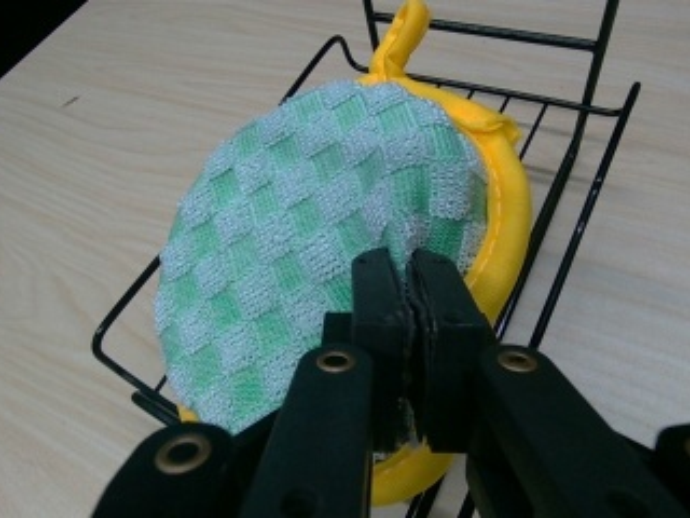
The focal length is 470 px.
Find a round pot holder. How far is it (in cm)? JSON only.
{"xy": [376, 167], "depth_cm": 11.1}
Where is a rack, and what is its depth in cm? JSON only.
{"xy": [578, 44], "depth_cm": 18.6}
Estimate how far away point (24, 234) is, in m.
0.30
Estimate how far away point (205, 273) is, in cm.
12.5
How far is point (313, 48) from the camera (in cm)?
33.6
